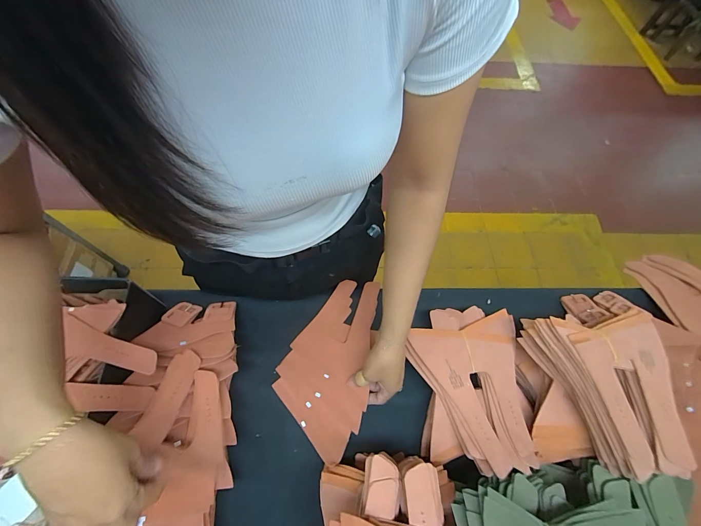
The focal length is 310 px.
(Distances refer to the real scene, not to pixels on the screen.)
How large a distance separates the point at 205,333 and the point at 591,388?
0.535 metres

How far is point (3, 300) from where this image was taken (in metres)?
0.252

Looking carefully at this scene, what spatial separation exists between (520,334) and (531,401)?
0.333 feet

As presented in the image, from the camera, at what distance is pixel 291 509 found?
423 millimetres

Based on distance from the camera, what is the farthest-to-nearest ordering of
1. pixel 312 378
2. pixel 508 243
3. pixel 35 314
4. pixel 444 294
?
pixel 508 243
pixel 444 294
pixel 312 378
pixel 35 314

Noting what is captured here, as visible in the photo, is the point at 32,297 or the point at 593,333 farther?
the point at 593,333

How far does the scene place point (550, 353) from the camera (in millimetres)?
423

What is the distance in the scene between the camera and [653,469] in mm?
354

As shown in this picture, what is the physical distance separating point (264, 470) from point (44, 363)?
0.317 metres

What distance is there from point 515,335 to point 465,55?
41.8cm

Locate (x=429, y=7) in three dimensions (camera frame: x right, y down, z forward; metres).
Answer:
(0.047, -0.151, 0.183)

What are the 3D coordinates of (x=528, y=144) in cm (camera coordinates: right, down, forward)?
(107.4, -71.5, 185.8)

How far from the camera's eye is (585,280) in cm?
138.7

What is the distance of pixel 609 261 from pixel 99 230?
2.320 metres

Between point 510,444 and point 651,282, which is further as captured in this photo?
point 651,282

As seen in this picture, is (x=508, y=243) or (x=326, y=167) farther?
(x=508, y=243)

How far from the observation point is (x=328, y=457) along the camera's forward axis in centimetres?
43.5

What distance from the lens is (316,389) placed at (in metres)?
0.489

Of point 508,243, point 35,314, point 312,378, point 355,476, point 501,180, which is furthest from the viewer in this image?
point 501,180

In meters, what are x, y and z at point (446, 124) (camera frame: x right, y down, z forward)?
(0.089, -0.129, 0.287)

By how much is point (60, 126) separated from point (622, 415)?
589 mm

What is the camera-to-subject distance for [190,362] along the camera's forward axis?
0.440 metres

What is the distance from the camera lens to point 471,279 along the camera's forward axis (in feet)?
4.621
